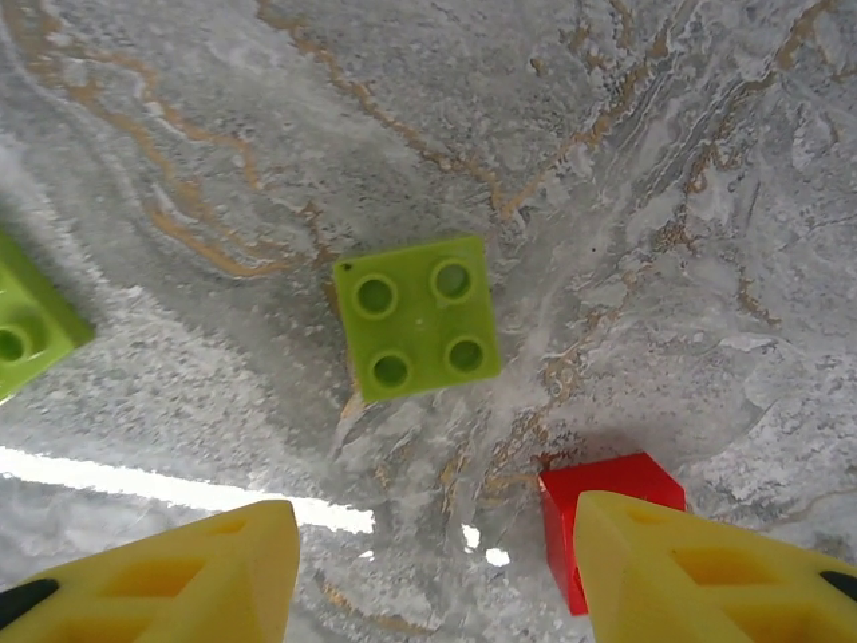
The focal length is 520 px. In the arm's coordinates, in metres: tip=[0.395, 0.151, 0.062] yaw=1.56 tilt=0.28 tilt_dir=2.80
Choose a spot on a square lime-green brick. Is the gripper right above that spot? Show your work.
Square lime-green brick: at (417, 316)
Spot straight below the gripper: (418, 426)
Offset right in the picture: about -0.001 m
Offset up in the picture: about 0.033 m
Picture right, in the arm's axes = (cos(yaw), sin(yaw)) = (cos(1.56), sin(1.56)) = (0.011, 1.000)
Picture up, in the arm's axes = (-sin(yaw), cos(yaw)) = (-1.000, 0.011)
Move = offset right * picture right + offset up * picture up = -0.001 * (0.011, 1.000) + 0.033 * (-1.000, 0.011) = (-0.033, -0.001) m
New position = tip + move = (0.395, 0.151) + (-0.033, -0.001) = (0.362, 0.150) m
Distance to move = sqrt((-0.033)^2 + (-0.001)^2) = 0.033 m
Lined up (within 0.02 m)? 0.033 >= 0.02, so no
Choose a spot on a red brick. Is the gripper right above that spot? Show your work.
Red brick: at (621, 474)
Spot straight below the gripper: (418, 426)
Offset right in the picture: about 0.054 m
Offset up in the picture: about -0.014 m
Picture right, in the arm's axes = (cos(yaw), sin(yaw)) = (cos(1.56), sin(1.56)) = (0.011, 1.000)
Picture up, in the arm's axes = (-sin(yaw), cos(yaw)) = (-1.000, 0.011)
Move = offset right * picture right + offset up * picture up = 0.054 * (0.011, 1.000) + (-0.014) * (-1.000, 0.011) = (0.015, 0.054) m
New position = tip + move = (0.395, 0.151) + (0.015, 0.054) = (0.410, 0.205) m
Distance to move = sqrt(0.015^2 + 0.054^2) = 0.056 m
Lined up (within 0.02 m)? 0.056 >= 0.02, so no
